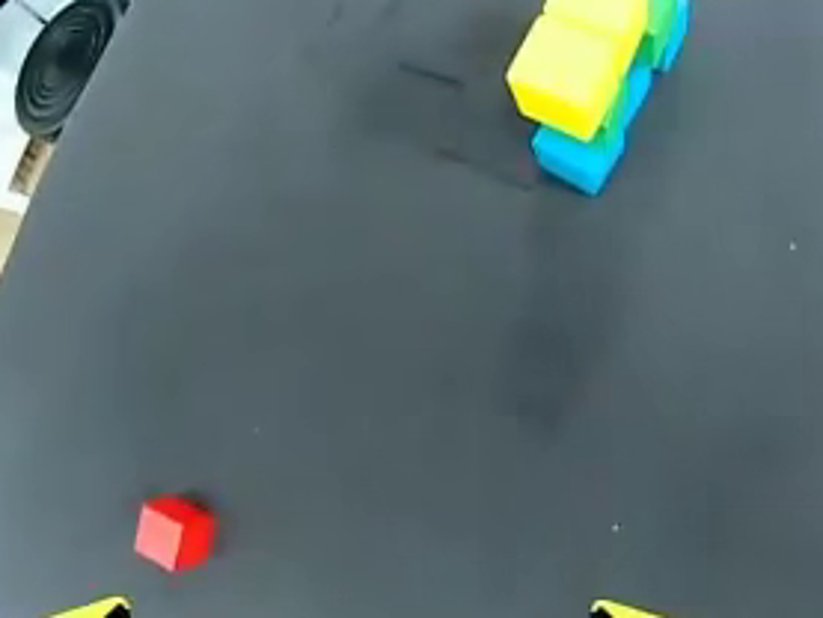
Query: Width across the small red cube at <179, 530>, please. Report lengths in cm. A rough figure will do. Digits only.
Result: 4
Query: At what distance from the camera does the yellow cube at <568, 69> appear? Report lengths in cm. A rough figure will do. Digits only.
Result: 18
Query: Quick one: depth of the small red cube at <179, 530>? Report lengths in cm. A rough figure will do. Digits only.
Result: 32
